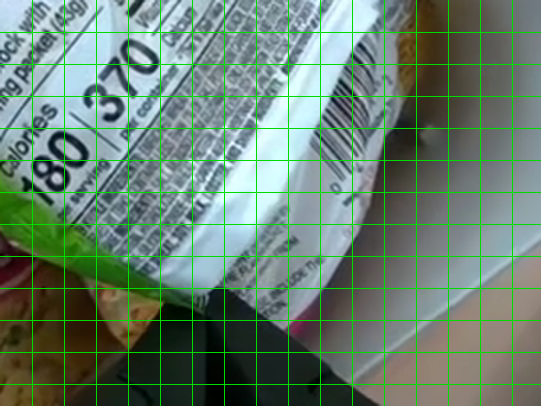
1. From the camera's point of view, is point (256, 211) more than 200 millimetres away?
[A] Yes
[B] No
[B]
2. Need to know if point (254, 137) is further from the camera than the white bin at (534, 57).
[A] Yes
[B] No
[B]
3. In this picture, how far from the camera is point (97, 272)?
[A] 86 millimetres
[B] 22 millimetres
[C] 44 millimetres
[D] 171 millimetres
[A]
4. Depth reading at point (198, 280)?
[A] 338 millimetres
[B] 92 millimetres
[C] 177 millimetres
[B]
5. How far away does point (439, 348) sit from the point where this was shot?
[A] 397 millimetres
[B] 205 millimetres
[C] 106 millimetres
[B]
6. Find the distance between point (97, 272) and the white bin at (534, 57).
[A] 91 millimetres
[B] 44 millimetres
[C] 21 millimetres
[A]
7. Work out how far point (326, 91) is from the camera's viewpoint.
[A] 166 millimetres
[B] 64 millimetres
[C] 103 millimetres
[C]
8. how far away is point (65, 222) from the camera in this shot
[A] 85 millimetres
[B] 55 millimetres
[A]
